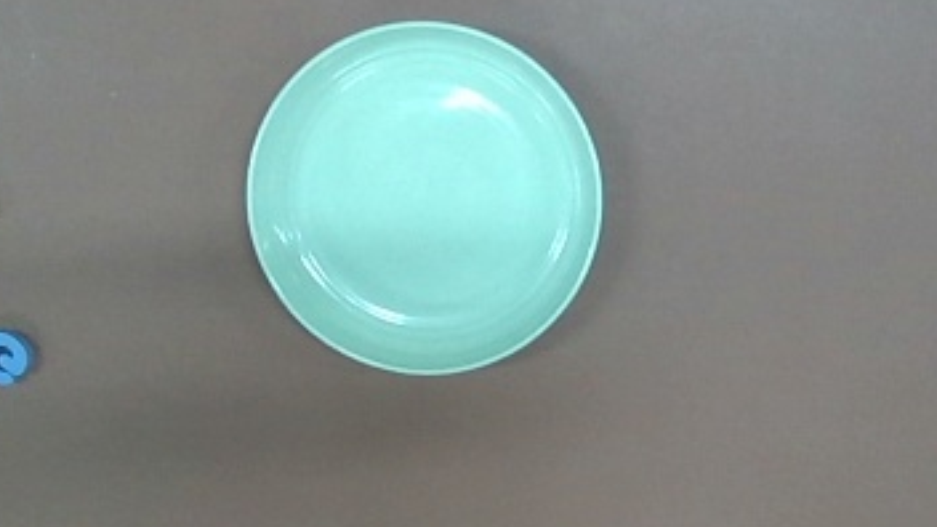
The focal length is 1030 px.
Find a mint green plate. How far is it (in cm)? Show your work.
Pixel: (424, 163)
Endpoints: (248, 198), (600, 198)
Apparent size = 600 − 248 = 352 px
Real size ≈ 19.7 cm
Depth = focal length × real size / apparent size = 1030 × 19.7 / 352 = 57.6 cm
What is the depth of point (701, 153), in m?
0.60
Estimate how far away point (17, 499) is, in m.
0.63
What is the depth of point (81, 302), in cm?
60.9
